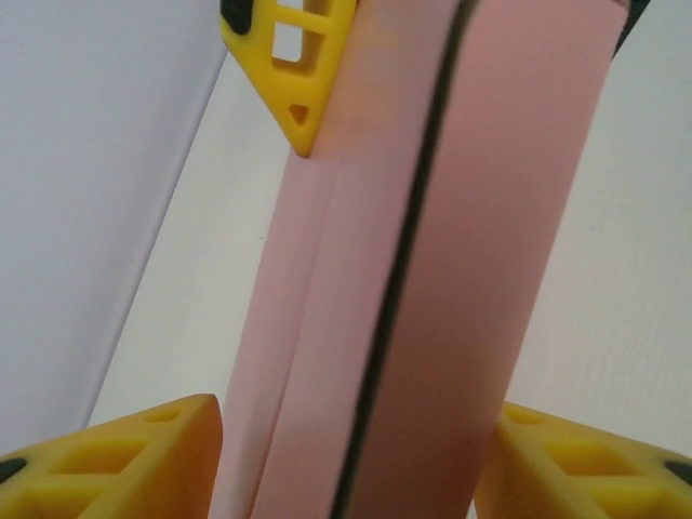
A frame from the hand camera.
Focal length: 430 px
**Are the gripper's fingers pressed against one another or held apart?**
Held apart

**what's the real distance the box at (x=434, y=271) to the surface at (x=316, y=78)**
2.3 in

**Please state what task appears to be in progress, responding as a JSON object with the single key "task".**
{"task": "grasping or handling an object with a gripper"}

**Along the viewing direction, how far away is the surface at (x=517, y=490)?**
2.7 in

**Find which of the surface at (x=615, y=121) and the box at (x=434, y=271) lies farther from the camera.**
The surface at (x=615, y=121)

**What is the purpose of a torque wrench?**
A torque wrench is used to tighten a fastener to a specified torque.

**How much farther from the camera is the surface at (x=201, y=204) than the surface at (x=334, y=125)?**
12.5 in

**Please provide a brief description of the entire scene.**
A long pink object with flat faces and a dark line running along its length lies at a slant between yellow gripper fingers. The fingers have openings in them and some dark parts. Behind them are plain, pale surfaces, with a slanting edge visible on the left.

